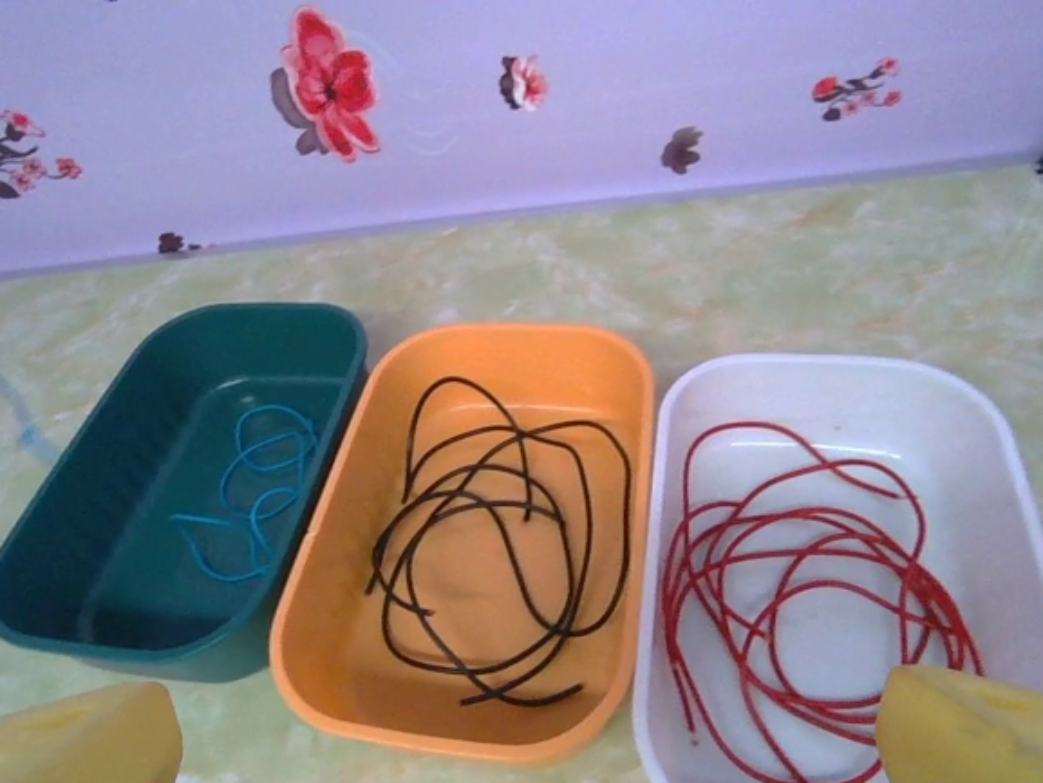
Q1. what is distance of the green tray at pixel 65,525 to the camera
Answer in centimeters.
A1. about 40.3cm

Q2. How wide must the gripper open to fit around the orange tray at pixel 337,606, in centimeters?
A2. about 16.3cm

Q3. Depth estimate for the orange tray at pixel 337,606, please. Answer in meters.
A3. about 0.365m

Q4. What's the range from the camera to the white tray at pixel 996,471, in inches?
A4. about 12.7in

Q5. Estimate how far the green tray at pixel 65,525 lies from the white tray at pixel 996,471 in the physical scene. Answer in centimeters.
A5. about 49.0cm

